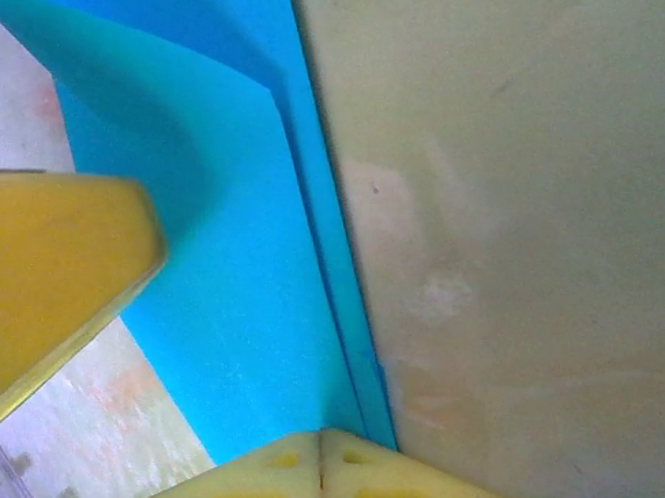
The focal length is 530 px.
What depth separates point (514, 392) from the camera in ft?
0.210

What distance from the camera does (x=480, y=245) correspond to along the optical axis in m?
0.062

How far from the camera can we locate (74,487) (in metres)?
0.294

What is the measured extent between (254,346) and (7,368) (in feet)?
0.142

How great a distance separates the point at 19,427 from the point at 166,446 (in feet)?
1.006

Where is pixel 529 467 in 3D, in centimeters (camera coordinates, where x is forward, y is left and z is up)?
(6.5, -2.4, -2.7)

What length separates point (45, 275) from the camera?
0.073 meters

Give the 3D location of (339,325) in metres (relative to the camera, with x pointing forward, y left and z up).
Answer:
(0.082, -0.001, -0.012)

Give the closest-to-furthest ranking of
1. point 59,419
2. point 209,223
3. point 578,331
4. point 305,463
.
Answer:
1. point 578,331
2. point 305,463
3. point 209,223
4. point 59,419

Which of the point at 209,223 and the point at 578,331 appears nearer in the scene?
the point at 578,331

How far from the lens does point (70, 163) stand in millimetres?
152

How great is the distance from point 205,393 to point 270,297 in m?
0.045

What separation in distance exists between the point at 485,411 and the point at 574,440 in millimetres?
11

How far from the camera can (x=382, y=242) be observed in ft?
0.238

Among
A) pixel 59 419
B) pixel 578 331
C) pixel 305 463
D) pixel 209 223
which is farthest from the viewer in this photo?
pixel 59 419

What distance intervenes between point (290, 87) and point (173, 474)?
0.134 m

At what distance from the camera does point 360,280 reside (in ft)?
0.255

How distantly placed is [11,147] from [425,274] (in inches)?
7.31

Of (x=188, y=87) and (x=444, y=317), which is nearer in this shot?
(x=444, y=317)

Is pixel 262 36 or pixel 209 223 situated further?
pixel 209 223

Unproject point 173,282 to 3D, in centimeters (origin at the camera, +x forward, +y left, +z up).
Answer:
(11.8, 3.6, -0.8)

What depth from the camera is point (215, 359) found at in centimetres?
11.5

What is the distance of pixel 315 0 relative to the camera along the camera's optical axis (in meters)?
0.069
